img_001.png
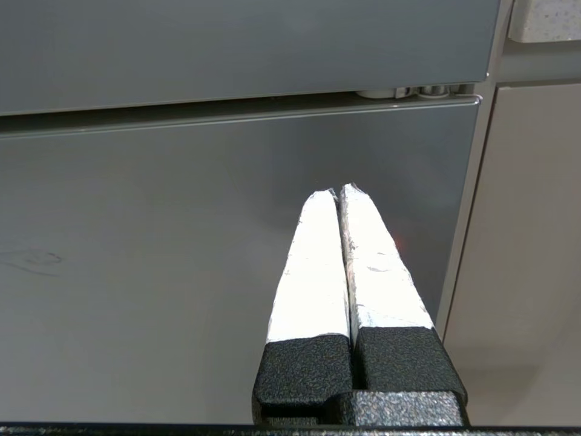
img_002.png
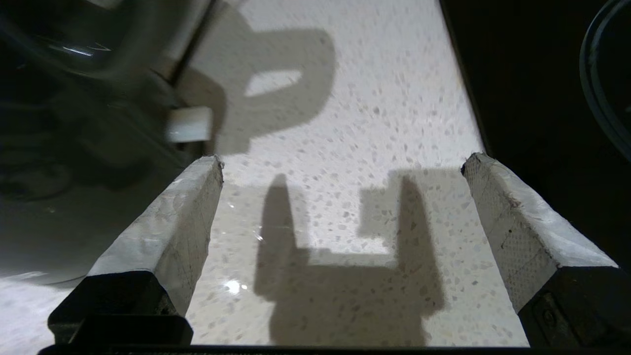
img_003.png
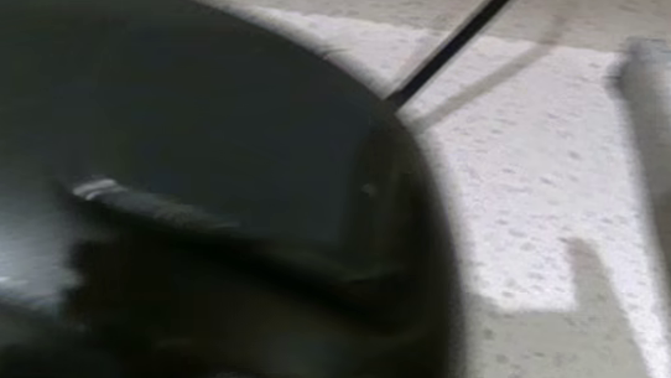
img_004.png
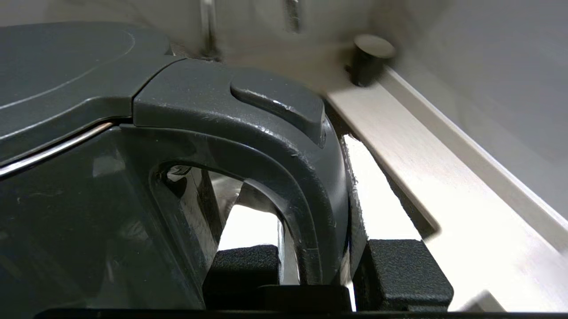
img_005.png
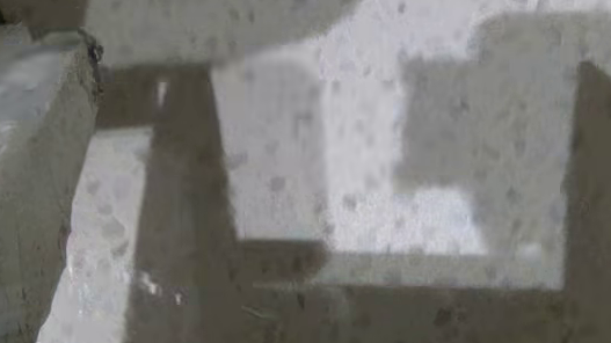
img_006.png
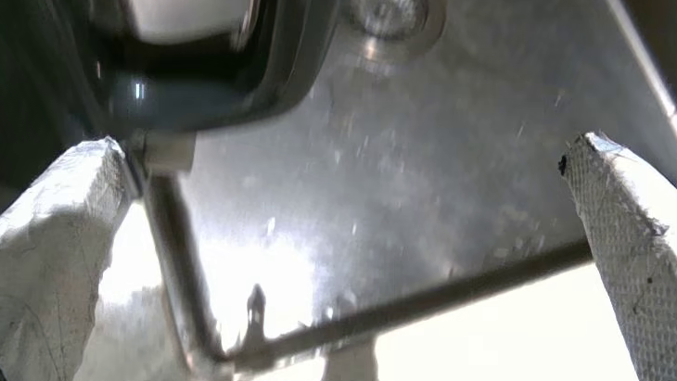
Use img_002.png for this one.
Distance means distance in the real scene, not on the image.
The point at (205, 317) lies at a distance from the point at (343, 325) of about 7.2 cm.
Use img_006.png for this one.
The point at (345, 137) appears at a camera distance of 52.1 cm.
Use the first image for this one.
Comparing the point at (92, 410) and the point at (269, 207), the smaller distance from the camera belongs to the point at (269, 207).
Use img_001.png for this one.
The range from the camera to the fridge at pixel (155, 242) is 31.3 cm.
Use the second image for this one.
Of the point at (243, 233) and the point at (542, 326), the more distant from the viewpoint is the point at (243, 233).
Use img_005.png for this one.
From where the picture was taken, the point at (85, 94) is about 12.0 cm away.
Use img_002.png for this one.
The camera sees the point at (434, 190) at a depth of 17.7 cm.
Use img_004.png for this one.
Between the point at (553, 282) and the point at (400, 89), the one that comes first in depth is the point at (553, 282).
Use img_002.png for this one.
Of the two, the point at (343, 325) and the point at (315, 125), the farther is the point at (315, 125).
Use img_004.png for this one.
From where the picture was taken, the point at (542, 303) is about 43.2 cm away.
